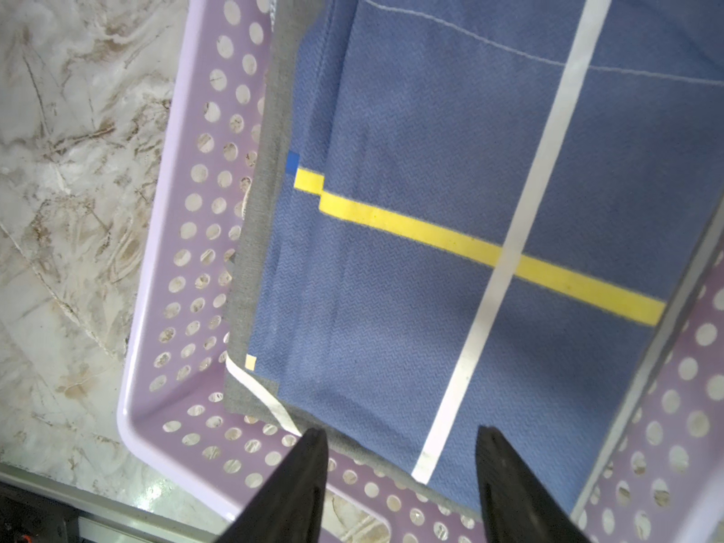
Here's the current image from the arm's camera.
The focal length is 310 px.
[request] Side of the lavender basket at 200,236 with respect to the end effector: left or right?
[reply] left
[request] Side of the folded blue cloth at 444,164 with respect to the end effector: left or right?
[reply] right
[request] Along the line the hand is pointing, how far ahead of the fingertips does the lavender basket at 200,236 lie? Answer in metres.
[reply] ~0.096 m
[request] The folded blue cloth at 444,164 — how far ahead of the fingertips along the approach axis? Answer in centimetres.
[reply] ~7.2 cm
